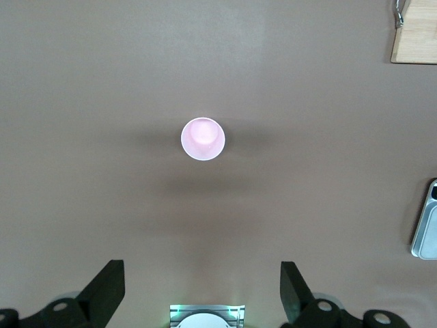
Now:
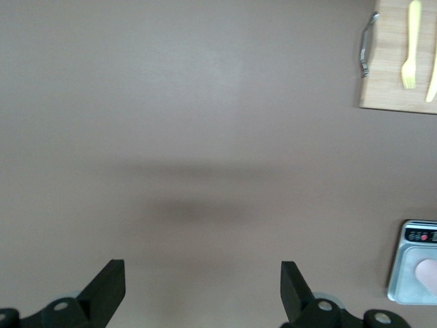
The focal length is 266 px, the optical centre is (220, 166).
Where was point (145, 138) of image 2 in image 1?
[169, 106]
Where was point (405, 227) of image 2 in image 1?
[432, 186]
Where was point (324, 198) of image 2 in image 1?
[350, 159]
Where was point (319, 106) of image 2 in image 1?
[348, 64]
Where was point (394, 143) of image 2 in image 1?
[426, 100]
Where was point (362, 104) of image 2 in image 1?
[394, 59]
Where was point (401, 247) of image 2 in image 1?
[427, 205]
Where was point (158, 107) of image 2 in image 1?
[180, 73]
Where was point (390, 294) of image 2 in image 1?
[413, 250]
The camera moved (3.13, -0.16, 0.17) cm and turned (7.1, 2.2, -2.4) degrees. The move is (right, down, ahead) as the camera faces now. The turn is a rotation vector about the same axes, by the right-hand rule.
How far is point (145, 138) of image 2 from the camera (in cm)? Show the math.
In image 1: (169, 106)
Lens distortion: small
With the camera's turn undone = (169, 106) rotated by (-7.1, -2.2, 2.4) degrees = (161, 137)
Disparity in x = 161 − 145 = 16 px
Pixels from centre = 161 − 220 = -59 px
Depth = (focal length × move right − pixels from centre × move ahead) ÷ disparity = (266 × 3.13 − (-59) × 0.17) ÷ 16 = (832.58 − (-10.03)) ÷ 16 = 842.61 ÷ 16 = 52.7 cm
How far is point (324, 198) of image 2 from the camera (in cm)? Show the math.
In image 1: (350, 159)
Lens distortion: small
With the camera's turn undone = (350, 159) rotated by (-7.1, -2.2, 2.4) degrees = (338, 197)
Disparity in x = 338 − 324 = 14 px
Pixels from centre = 338 − 220 = 118 px
Depth = (focal length × move right − pixels from centre × move ahead) ÷ disparity = (266 × 3.13 − 118 × 0.17) ÷ 14 = (832.58 − 20.06) ÷ 14 = 812.52 ÷ 14 = 58.0 cm
